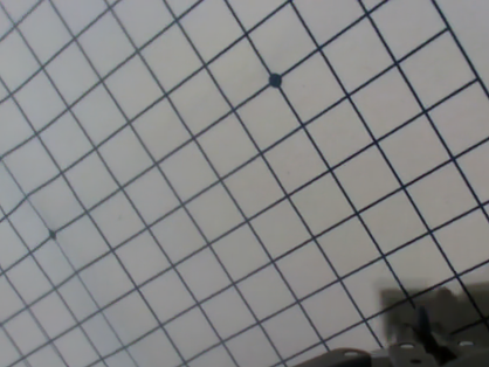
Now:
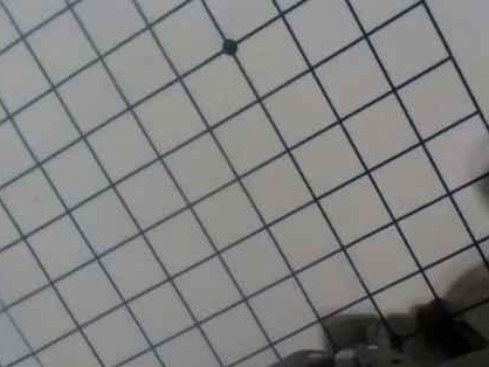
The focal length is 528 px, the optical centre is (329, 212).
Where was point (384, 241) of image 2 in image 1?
[420, 249]
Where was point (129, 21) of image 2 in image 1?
[188, 62]
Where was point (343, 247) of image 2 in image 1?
[383, 255]
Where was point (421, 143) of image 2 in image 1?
[452, 159]
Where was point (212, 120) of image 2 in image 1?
[263, 146]
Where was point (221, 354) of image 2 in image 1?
[280, 349]
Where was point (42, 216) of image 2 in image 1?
[126, 232]
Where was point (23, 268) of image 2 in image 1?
[113, 275]
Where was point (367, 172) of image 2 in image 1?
[403, 187]
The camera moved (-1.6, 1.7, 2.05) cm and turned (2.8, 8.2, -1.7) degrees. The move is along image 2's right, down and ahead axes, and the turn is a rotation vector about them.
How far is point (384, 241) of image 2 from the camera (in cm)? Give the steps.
In image 1: (420, 249)
Lens distortion: small
With the camera's turn undone = (420, 249) rotated by (-2.8, -8.2, 1.7) degrees = (342, 276)
Shift in x = 342 - 384 = -42 px
Pixels from centre = 342 - 329 = 13 px
Depth = (focal length * move right - pixels from centre * move ahead) / shift = (528 * (-1.6) - 13 * 2.05) / (-42) = (-844.8 - 26.65) / (-42) = -871.45 / (-42) = 20.7 cm
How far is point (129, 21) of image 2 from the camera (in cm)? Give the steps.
In image 1: (188, 62)
Lens distortion: small
With the camera's turn undone = (188, 62) rotated by (-2.8, -8.2, 1.7) degrees = (110, 77)
Shift in y = 77 - 21 = 56 px
Pixels from centre = 77 - 212 = -135 px
Depth = (focal length * move down - pixels from centre * move ahead) / shift = (528 * 1.7 - (-135) * 2.05) / 56 = (897.6 - (-276.75)) / 56 = 1174.35 / 56 = 21.0 cm
